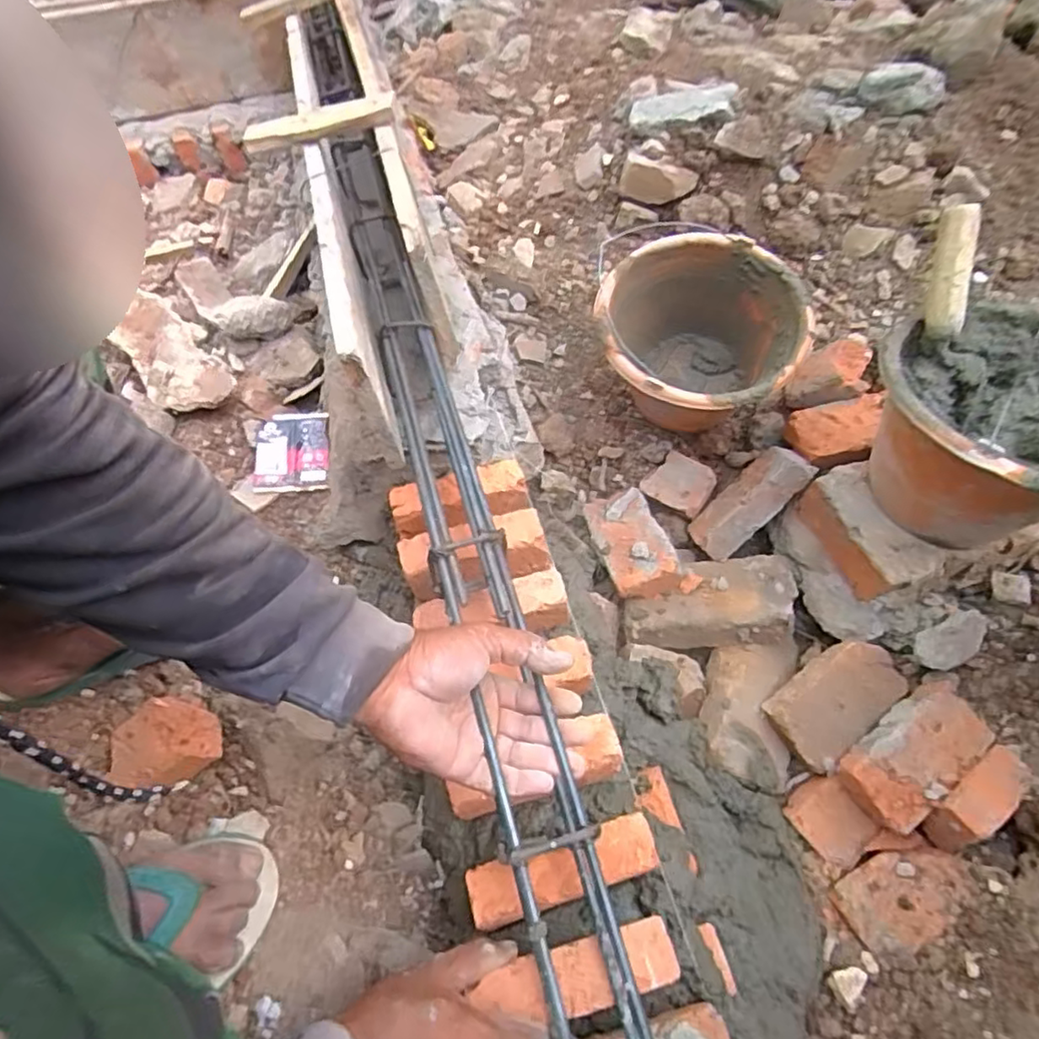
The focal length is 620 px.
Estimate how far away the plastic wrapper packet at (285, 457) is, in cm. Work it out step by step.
Edges: (290, 413), (290, 492)
Physical span ~ 10.2 cm
Apparent span = 492 - 413 = 79 px
Depth = focal length * physical span / apparent span = 620 * 10.2 / 79 = 80.1 cm
